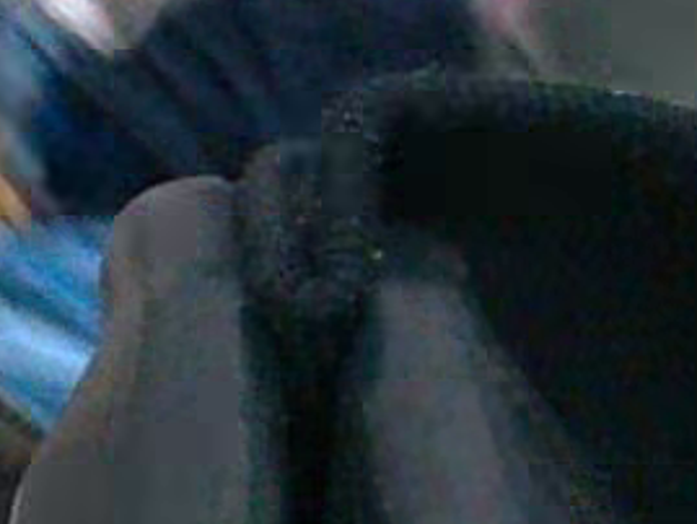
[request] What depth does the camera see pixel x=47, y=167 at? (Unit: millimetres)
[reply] 941 millimetres
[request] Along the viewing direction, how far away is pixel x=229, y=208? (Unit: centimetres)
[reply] 7.9 centimetres
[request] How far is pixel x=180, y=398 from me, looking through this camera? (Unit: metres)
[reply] 0.061 metres
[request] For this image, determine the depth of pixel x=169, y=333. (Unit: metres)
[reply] 0.065 metres
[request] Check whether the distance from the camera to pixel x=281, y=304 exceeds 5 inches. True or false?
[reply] false
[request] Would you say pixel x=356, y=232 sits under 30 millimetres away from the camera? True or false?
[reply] false
